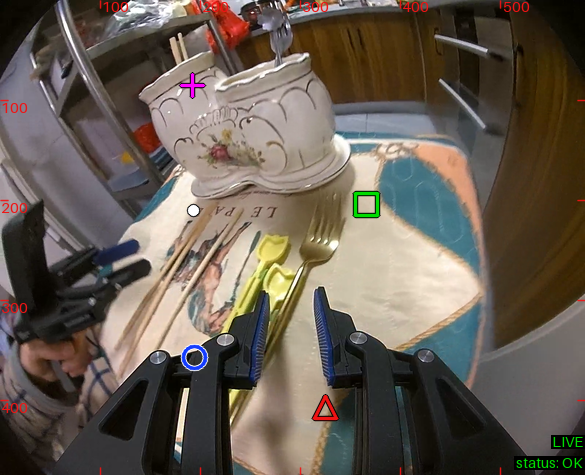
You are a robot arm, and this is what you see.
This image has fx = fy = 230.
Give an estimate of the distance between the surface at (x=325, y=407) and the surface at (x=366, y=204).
roughly 15.1 centimetres

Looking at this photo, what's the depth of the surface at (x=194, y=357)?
roughly 7.2 centimetres

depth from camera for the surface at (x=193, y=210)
roughly 25.2 centimetres

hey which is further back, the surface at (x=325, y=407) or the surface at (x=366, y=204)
the surface at (x=366, y=204)

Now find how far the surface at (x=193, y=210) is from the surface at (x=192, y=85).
roughly 14.9 centimetres

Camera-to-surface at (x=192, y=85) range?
roughly 14.0 centimetres

